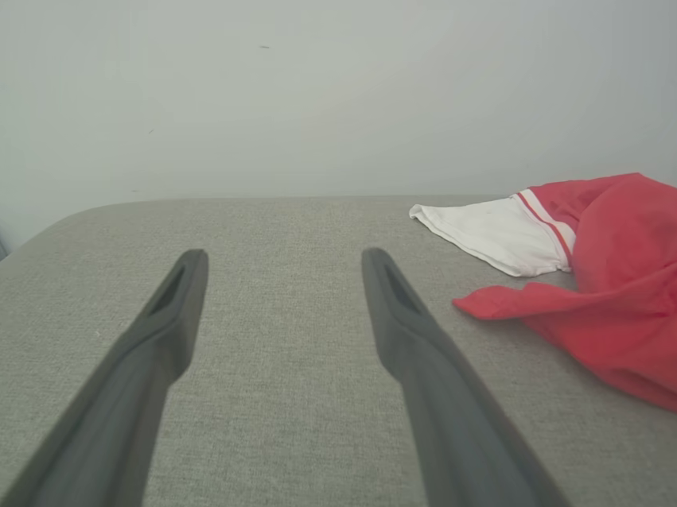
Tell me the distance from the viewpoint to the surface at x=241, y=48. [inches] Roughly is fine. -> Looks like 22 in.
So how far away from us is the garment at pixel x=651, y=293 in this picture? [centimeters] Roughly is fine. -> Depth: 22 cm.
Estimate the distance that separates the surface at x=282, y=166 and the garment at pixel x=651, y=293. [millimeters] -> That's roughly 537 mm.
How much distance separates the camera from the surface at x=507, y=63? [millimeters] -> 570 mm or so.
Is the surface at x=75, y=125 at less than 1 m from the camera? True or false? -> true
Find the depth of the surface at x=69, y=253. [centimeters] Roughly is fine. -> It's 37 cm away.
